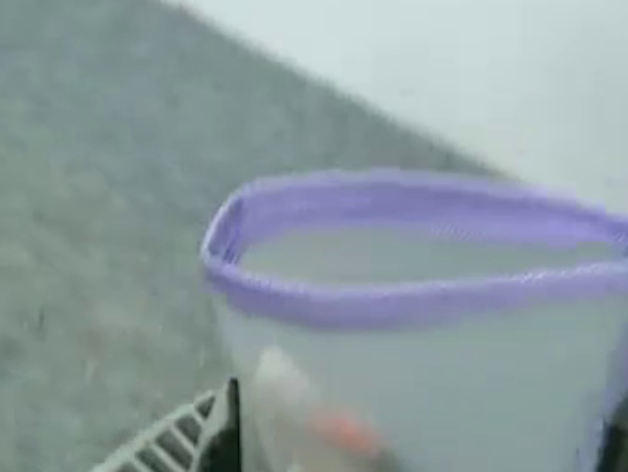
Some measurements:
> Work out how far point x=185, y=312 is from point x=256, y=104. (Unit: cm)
Close to 17.5 cm.
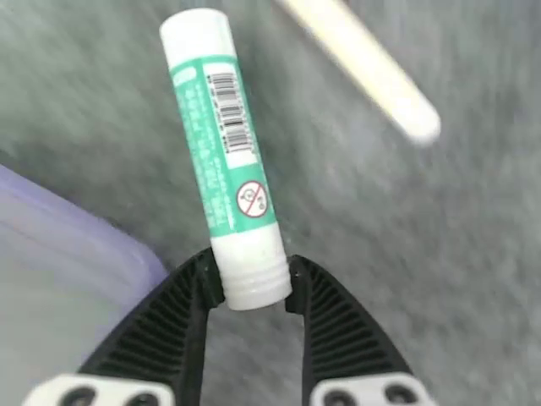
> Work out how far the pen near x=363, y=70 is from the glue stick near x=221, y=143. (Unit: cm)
Close to 5.2 cm.
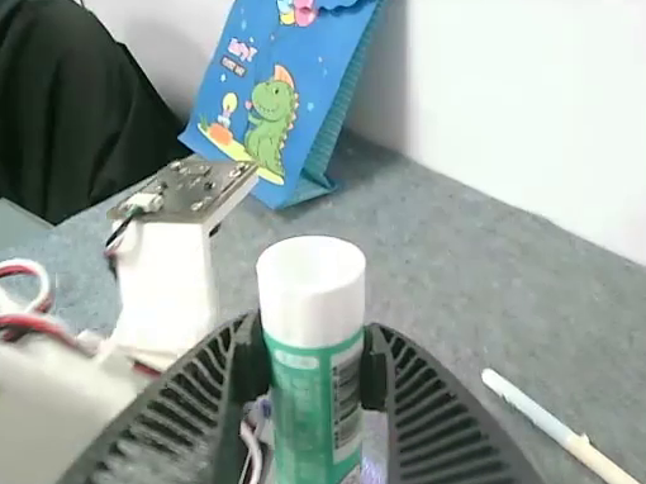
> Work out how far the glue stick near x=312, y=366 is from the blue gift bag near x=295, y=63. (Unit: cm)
Close to 49.5 cm.
